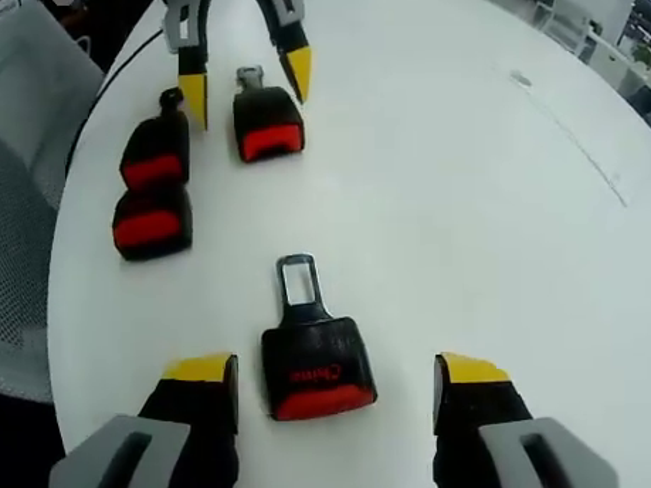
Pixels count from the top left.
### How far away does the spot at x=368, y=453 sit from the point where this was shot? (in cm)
That's 13.0 centimetres.

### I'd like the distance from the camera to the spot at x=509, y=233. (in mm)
Maybe 211 millimetres.

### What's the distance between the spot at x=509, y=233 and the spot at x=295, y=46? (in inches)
Close to 8.9 inches.

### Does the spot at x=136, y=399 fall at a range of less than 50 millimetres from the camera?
no

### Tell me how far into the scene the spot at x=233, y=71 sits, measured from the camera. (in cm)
29.1 centimetres, roughly.

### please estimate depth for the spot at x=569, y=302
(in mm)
Close to 181 millimetres.

